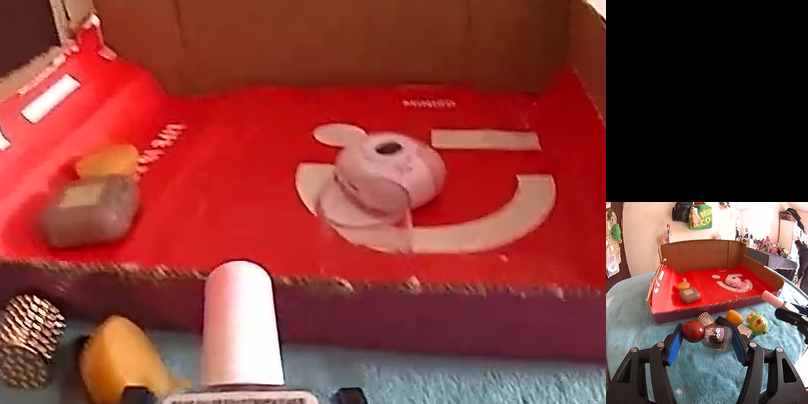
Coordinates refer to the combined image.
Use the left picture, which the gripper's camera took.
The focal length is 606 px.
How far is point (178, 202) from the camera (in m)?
0.318
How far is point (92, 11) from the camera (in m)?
0.438
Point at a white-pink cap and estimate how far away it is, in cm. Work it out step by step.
Position in the image: (239, 320)
Endpoints: (202, 323), (277, 322)
Size in pixels = sqrt((277 - 202)**2 + (323 - 322)**2) = 75 px
Physical size ~ 1.6 cm
Depth = focal length * physical size / size in pixels = 606 * 1.6 / 75 = 12.9 cm
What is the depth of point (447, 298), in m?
0.176
